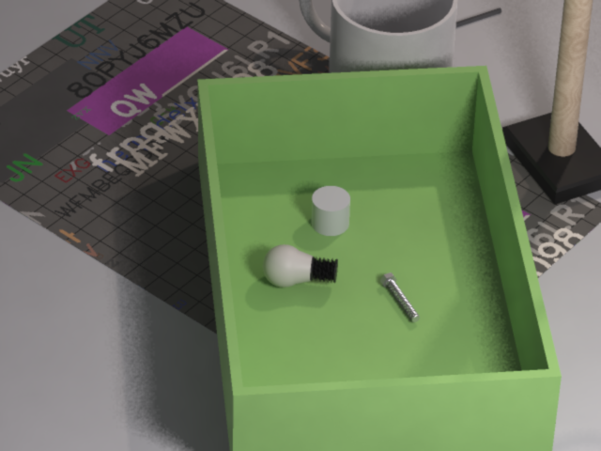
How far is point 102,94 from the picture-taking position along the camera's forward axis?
75.07 inches

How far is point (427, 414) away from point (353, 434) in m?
0.05

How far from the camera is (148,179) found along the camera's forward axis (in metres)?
1.84

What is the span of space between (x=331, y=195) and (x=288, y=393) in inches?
9.42

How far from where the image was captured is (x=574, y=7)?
5.761 feet

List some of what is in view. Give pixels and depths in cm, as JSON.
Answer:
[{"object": "cap", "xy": [331, 210], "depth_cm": 178.0}, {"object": "bolt", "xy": [399, 296], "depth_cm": 174.4}]

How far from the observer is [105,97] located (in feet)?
6.25

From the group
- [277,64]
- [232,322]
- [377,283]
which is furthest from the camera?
[277,64]

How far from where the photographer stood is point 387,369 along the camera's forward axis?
5.587 feet

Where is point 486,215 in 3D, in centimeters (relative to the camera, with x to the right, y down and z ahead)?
(12.8, -0.7, 181.3)

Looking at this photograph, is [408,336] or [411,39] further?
[411,39]

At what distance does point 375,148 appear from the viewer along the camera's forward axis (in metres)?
1.85

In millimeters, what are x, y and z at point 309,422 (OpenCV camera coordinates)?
(5, 120, 1606)

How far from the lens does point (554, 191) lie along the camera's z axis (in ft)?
5.97

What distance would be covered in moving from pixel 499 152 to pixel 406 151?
0.12 metres

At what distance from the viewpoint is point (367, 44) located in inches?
72.65

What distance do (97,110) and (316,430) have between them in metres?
0.38
